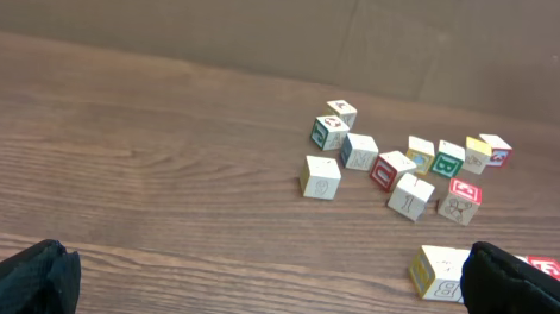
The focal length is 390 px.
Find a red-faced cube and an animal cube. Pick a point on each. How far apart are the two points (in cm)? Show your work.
Red-faced cube: at (394, 165), depth ≈ 39.7 cm
Animal cube: at (320, 175), depth ≈ 36.1 cm
Offset in the image plane ≈ 8.2 cm
Depth offset = 39.7 - 36.1 = 3.6 cm
Total distance = √(offset in the image plane² + depth offset²) = √(8.2² + 3.6²) = 9.0 cm
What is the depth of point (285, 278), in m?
0.29
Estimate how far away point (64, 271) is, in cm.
9.4
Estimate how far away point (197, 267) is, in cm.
28.5
